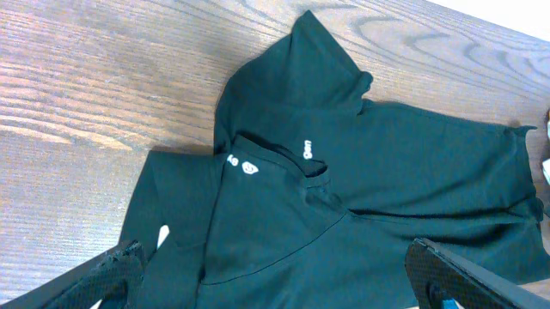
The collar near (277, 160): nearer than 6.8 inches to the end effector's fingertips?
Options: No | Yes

No

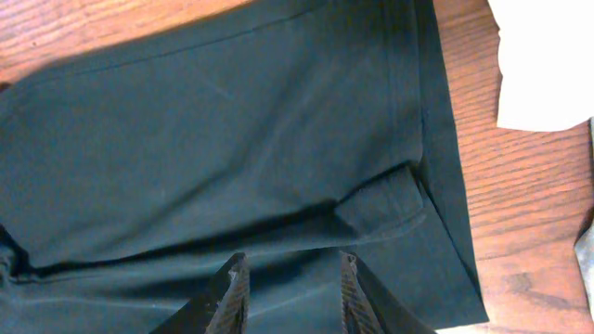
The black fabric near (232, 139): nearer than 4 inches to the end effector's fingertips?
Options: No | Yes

No

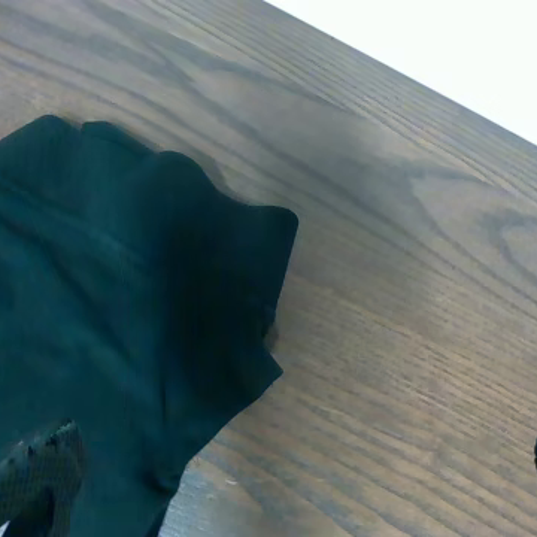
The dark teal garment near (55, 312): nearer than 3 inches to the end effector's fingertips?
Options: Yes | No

No

